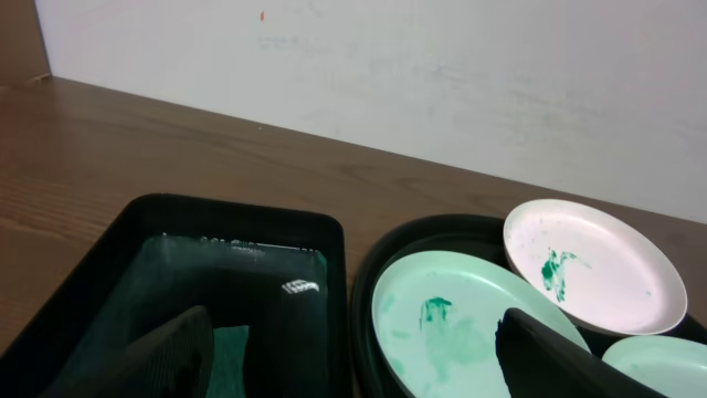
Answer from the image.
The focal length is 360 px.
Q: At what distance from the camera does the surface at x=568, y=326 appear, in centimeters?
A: 31.9 cm.
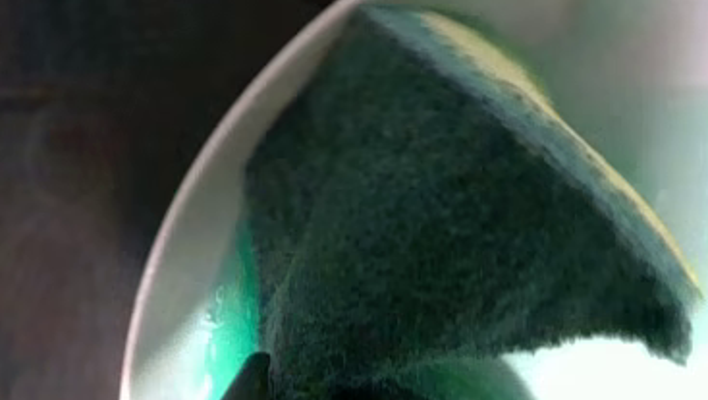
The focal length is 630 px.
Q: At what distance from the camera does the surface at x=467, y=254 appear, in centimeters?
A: 8.8 cm.
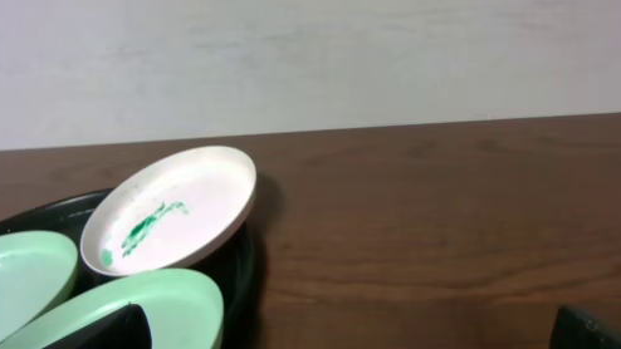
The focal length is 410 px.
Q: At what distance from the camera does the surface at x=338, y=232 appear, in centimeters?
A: 39.5 cm.
